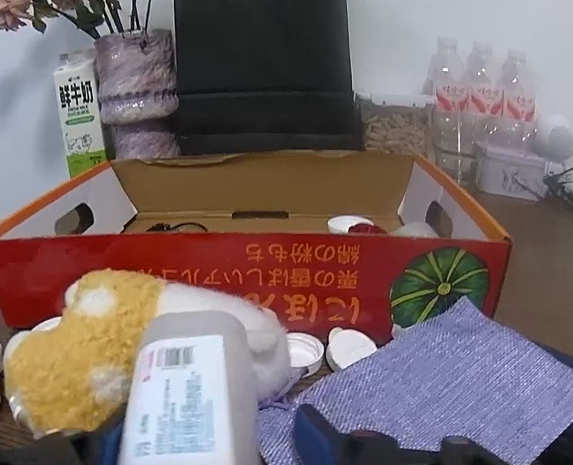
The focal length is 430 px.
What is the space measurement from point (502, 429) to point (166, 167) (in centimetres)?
39.4

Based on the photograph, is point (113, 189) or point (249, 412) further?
point (113, 189)

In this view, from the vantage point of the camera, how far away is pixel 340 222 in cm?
38.9

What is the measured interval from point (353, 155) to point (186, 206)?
18.5cm

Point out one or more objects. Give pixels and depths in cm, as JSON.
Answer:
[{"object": "open red cardboard box", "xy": [218, 274], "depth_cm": 23.0}, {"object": "pale plastic bottle", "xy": [189, 402], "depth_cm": 11.5}, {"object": "purple cloth", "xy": [450, 385], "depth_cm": 18.0}]

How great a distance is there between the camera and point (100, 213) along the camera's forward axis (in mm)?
391

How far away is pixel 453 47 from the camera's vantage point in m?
0.607

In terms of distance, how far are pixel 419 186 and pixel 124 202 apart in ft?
0.991

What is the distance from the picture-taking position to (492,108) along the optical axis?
2.024ft

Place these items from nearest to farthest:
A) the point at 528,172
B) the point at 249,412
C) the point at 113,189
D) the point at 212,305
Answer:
the point at 249,412 < the point at 212,305 < the point at 113,189 < the point at 528,172

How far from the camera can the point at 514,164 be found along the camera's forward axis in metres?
0.564

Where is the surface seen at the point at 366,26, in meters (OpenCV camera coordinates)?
(0.141, -0.343, 0.648)

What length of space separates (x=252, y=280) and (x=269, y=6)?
48.1cm

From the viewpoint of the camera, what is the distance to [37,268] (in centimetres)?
23.4

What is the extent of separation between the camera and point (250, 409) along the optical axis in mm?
124

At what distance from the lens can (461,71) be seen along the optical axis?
62.0cm

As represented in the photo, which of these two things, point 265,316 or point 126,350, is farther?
point 265,316

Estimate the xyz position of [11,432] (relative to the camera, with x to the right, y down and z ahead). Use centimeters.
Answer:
(-14.0, 9.9, 17.0)
